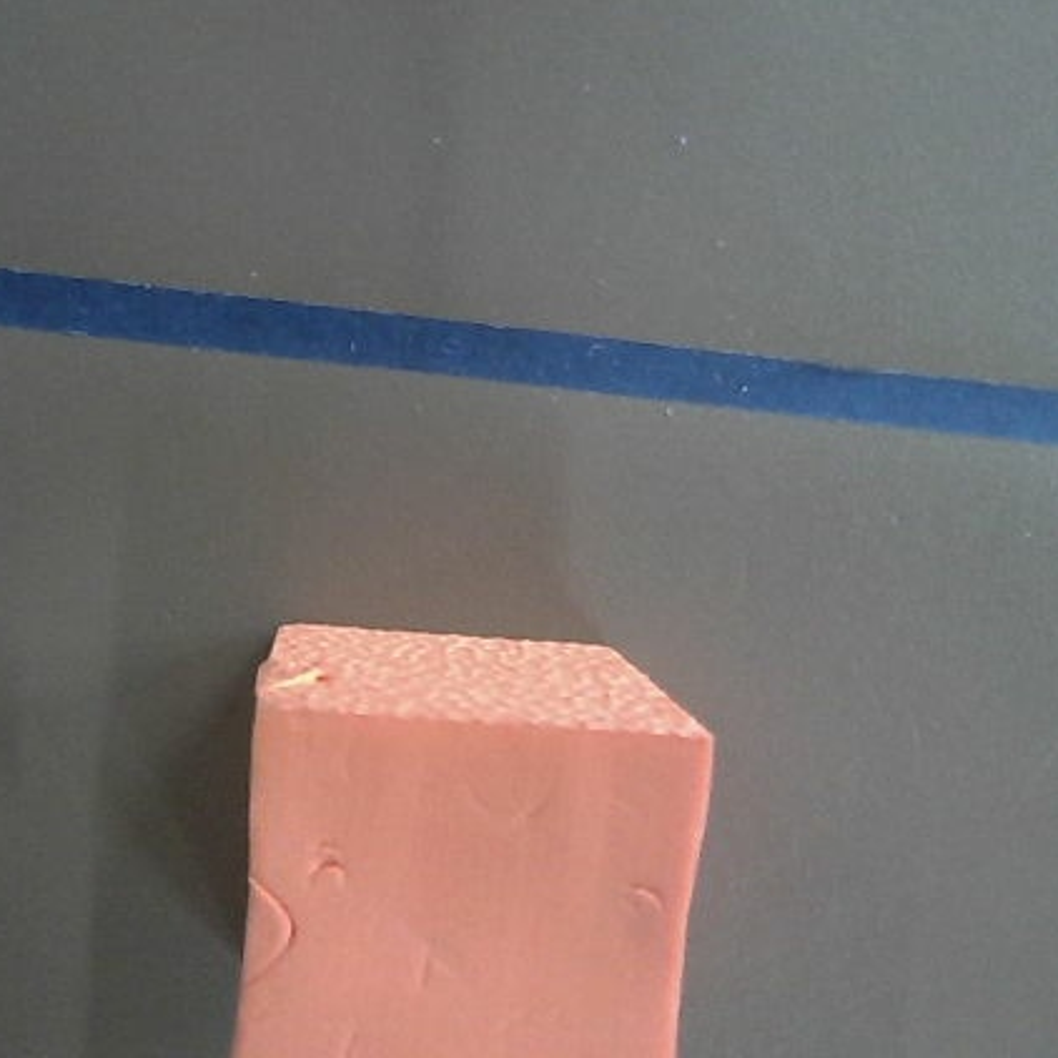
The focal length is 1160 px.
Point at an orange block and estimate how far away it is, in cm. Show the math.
Location: (477, 808)
Edge pixels: (250, 839), (696, 865)
Size in pixels = √((696 − 250)² + (865 − 839)²) = 447 px
Actual size ≈ 5.8 cm
Depth = focal length × actual size / size in pixels = 1160 × 5.8 / 447 = 15.1 cm
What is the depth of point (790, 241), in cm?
20.9
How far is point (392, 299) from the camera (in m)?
0.20
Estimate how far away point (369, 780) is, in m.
0.15
